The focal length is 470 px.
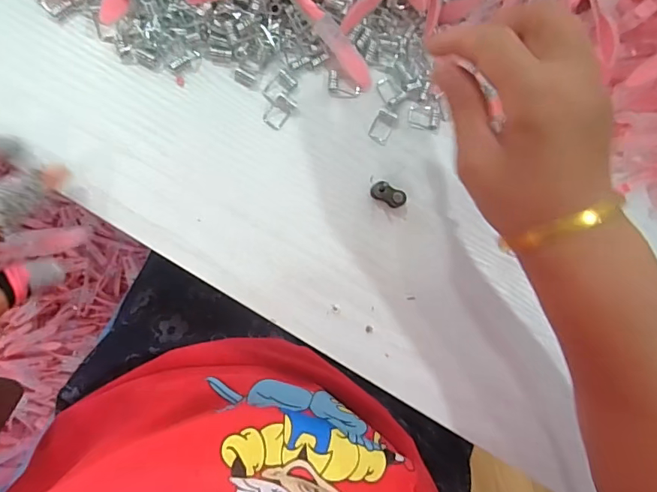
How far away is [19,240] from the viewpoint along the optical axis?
0.890 ft

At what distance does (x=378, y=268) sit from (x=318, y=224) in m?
0.05

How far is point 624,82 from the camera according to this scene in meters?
0.32

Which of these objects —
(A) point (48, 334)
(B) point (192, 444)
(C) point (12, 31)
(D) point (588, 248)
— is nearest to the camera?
(D) point (588, 248)

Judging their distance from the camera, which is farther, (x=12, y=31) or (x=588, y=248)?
(x=12, y=31)

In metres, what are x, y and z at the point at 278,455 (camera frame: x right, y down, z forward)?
(-0.032, 0.131, 0.292)

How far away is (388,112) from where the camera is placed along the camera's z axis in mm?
323

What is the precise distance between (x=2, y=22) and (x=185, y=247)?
0.607 ft

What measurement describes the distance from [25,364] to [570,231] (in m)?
0.81

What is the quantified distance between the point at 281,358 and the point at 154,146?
0.693 feet

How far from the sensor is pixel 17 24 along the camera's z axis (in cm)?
29.8

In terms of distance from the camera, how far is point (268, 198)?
30.9 centimetres

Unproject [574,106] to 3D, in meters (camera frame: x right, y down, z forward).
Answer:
(0.105, -0.060, 0.198)

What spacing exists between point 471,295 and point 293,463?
6.42 inches

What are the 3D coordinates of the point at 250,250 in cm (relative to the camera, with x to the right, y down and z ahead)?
(-5.1, 0.3, 30.3)

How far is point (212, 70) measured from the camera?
31.3cm

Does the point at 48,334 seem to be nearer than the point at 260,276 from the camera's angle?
No

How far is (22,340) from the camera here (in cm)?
76.0

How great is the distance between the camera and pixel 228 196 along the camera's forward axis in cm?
30.6

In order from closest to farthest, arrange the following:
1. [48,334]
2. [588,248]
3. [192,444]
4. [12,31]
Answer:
[588,248] < [192,444] < [12,31] < [48,334]

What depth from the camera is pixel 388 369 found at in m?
0.31

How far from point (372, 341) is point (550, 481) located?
0.522 feet
